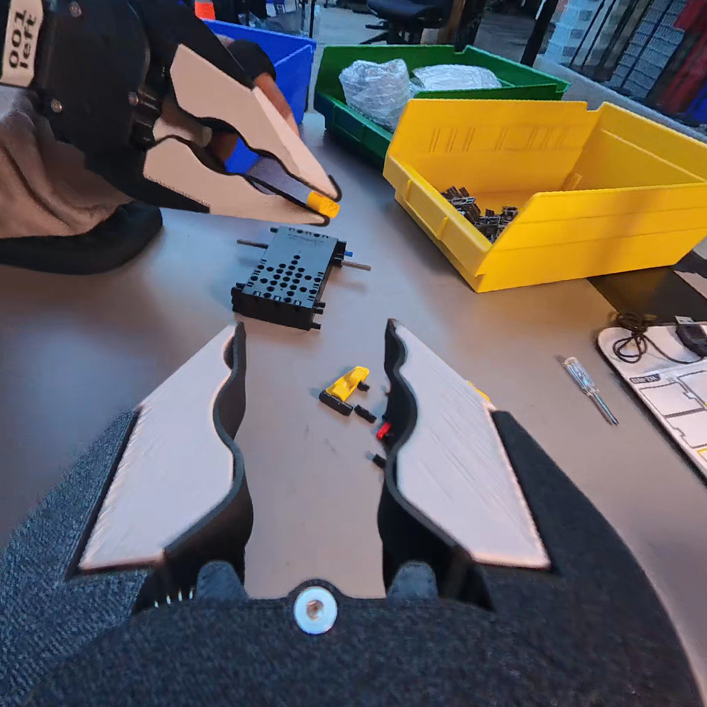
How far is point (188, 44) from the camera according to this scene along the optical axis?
0.181 m

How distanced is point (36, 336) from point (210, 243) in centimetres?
16.9

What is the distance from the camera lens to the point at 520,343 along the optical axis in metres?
0.336

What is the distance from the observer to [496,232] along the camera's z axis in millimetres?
410

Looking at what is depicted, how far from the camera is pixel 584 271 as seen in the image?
0.409 metres

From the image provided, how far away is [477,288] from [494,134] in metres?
0.232

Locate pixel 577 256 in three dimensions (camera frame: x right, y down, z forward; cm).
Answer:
(20.5, -8.9, 38.1)

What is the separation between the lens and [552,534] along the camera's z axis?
0.223ft

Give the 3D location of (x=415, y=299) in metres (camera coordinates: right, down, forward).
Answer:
(0.052, -0.048, 0.355)

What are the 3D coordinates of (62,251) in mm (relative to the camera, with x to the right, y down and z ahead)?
(-242, -84, 295)

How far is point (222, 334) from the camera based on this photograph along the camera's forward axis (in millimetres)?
118

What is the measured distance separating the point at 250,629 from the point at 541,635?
0.040 metres

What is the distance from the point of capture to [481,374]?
30.4 cm

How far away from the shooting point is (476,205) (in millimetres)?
500

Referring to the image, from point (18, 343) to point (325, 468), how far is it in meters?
0.233

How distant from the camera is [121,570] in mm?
56

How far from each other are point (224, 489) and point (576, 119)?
0.627 m

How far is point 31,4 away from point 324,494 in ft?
0.895
